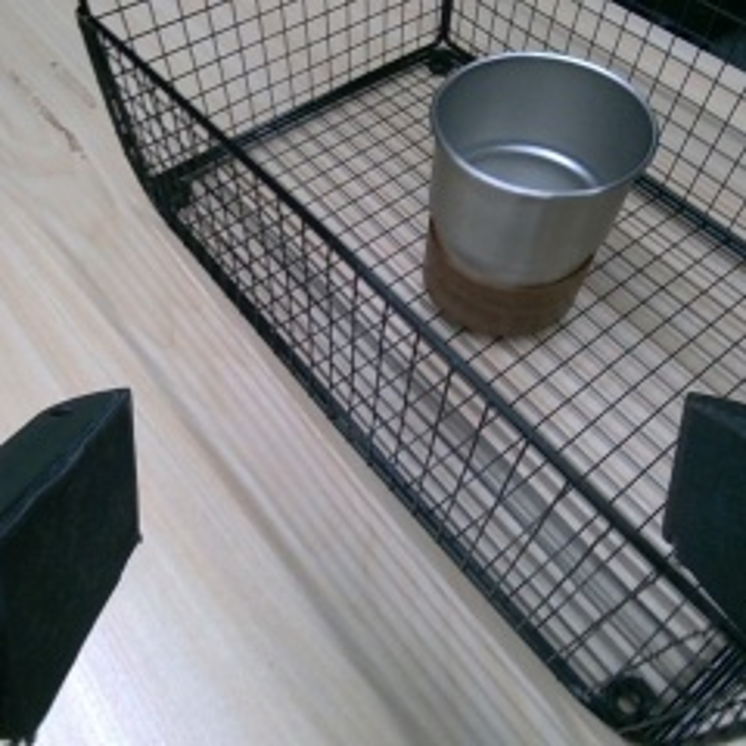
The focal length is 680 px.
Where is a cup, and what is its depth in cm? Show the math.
Position in the image: (542, 122)
Endpoints: (536, 329), (548, 53)
Size in the image = sqrt((548 - 536)**2 + (329 - 53)**2) = 276 px
Actual size ~ 10.7 cm
Distance from the camera = focal length * actual size / size in the image = 680 * 10.7 / 276 = 26.4 cm
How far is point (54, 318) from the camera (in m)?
0.31
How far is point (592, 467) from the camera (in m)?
0.26
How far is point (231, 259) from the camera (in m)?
0.32
